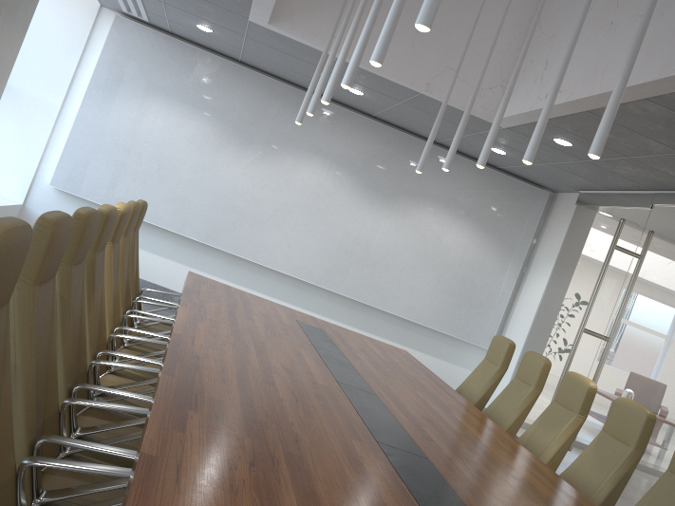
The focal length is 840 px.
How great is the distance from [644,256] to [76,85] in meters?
7.61

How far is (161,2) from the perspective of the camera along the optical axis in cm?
959

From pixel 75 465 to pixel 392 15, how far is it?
280 centimetres

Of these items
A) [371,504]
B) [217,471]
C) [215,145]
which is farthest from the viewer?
[215,145]

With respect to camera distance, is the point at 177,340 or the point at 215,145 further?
the point at 215,145

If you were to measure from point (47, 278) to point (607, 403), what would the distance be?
23.6ft

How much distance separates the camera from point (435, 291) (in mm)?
12148

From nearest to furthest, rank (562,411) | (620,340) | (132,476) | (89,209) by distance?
(132,476) → (89,209) → (562,411) → (620,340)

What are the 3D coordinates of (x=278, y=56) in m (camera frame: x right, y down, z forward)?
(-0.71, -2.38, 10.15)

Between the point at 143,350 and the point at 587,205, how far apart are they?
7.04 metres

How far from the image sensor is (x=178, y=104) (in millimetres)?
11413

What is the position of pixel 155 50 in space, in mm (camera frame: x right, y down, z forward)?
(-2463, -2733, 11315)

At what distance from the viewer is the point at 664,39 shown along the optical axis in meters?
5.81

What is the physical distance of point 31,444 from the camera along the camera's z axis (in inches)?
118

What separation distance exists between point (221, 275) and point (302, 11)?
14.7ft

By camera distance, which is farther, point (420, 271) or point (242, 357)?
point (420, 271)

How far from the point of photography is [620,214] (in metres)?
10.2

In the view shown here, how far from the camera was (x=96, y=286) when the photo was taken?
4704 millimetres

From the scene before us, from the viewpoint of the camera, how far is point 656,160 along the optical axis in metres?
8.09

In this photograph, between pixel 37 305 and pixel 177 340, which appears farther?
pixel 177 340

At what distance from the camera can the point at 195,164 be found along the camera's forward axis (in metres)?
11.5

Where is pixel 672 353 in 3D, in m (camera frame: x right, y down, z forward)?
(3.26, 0.98, 8.20)

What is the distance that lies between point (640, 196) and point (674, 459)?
5.70 meters
